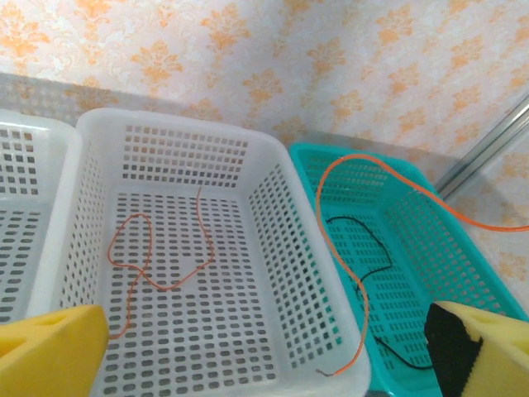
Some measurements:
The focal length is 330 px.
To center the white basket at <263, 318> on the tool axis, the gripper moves 1 mm to the left and 225 mm down.
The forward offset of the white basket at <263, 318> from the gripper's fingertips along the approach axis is 218 mm.
